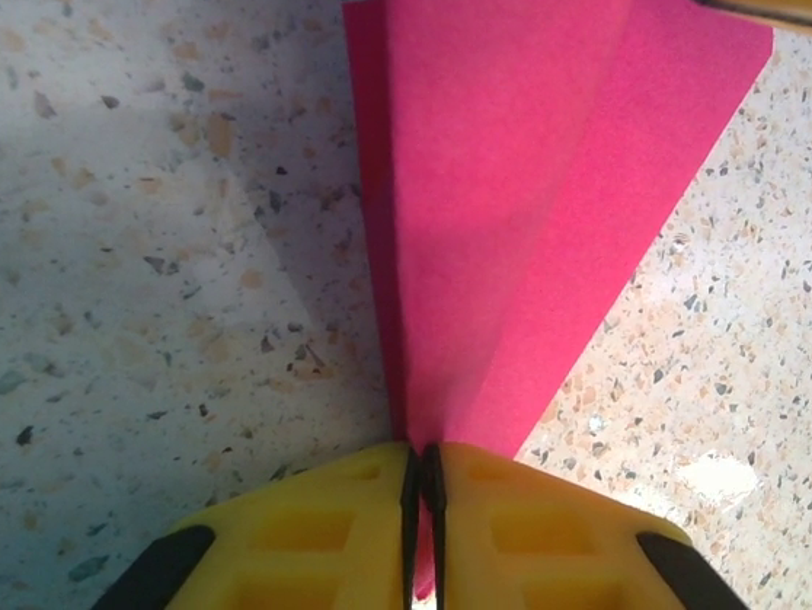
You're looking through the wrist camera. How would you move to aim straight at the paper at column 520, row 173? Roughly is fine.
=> Right: 2 centimeters; up: 4 centimeters
